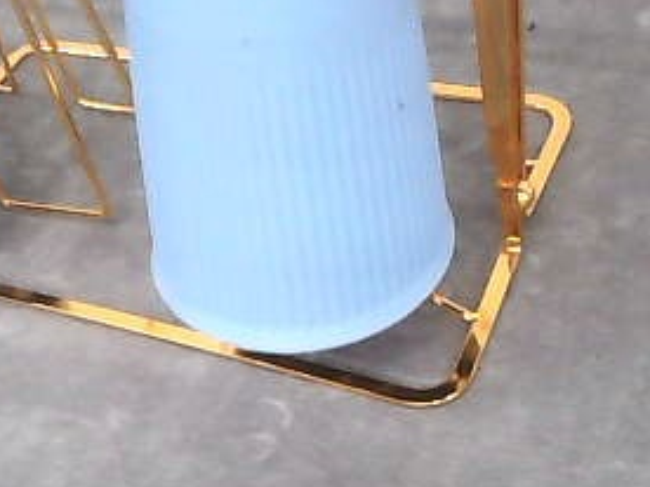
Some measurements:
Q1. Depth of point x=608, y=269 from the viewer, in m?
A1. 0.326 m.

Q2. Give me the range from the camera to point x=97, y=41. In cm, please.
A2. 44.8 cm.

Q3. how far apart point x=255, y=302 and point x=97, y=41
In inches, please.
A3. 8.8 in.

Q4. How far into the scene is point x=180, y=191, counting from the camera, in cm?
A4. 25.3 cm.

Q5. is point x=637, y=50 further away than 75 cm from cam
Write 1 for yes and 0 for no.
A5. 0

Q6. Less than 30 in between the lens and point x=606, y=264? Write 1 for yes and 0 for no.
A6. 1

